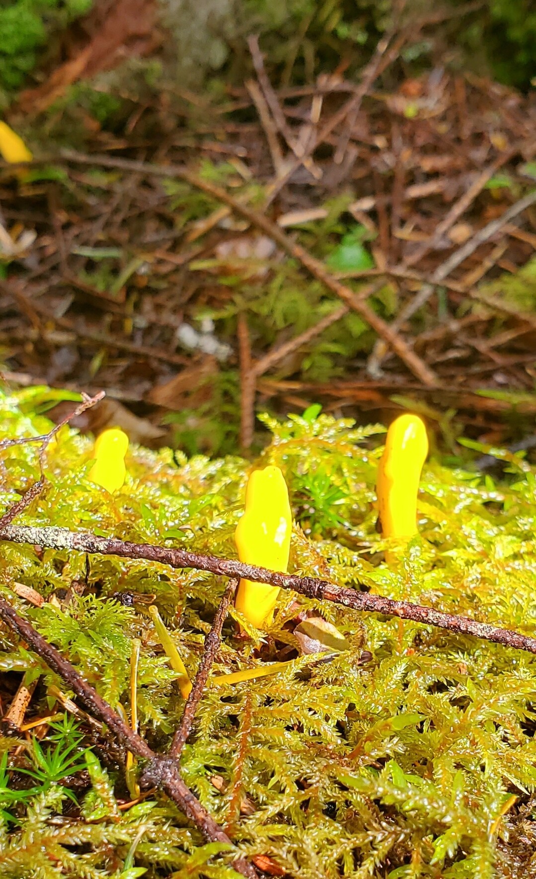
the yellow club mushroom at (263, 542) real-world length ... 34 millimetres.
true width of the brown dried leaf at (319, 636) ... 7 millimetres.
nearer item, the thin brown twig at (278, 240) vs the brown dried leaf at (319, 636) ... The brown dried leaf.
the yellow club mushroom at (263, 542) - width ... 12 millimetres.
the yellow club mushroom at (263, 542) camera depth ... 161 millimetres.
